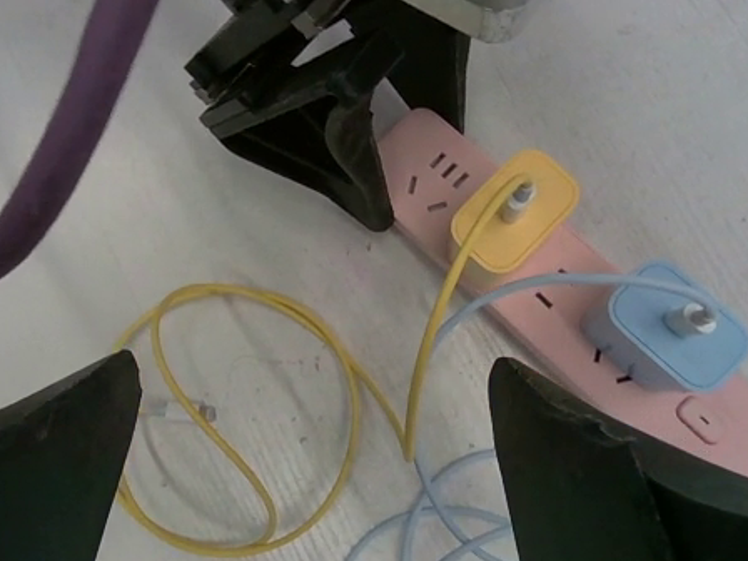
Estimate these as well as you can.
If the socket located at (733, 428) and the yellow plug swapped places, on which side of the socket would the yellow plug then be in the image, right or left?
Right
Starting at the socket and applying the offset to the yellow plug twice, on which side of the yellow plug do you land, left or right?
Left
